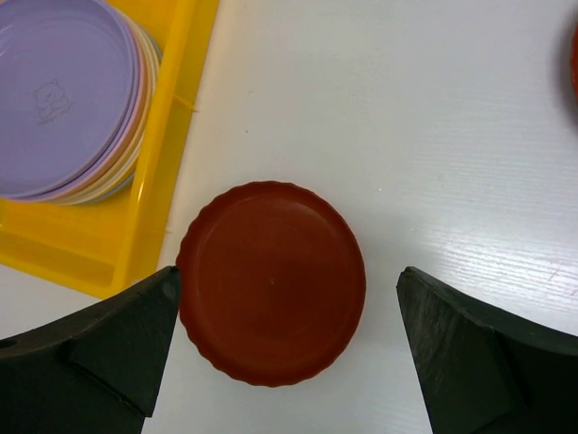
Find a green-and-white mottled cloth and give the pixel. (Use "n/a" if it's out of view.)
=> n/a
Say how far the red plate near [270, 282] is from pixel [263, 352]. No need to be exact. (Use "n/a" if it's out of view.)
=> 6cm
